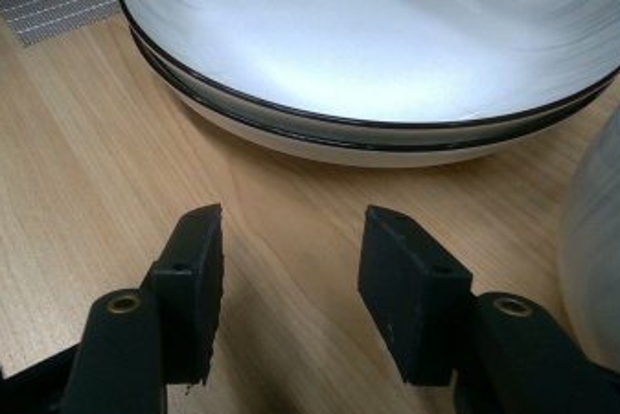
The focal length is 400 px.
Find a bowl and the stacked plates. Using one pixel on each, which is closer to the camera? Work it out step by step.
Bowl: pixel (608, 240), depth ≈ 6.8 cm
Stacked plates: pixel (379, 83), depth ≈ 15.2 cm
Compare the depths: 6.8 < 15.2
Closer: bowl
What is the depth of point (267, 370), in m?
0.104
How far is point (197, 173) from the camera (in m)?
0.142
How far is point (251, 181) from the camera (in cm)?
13.9
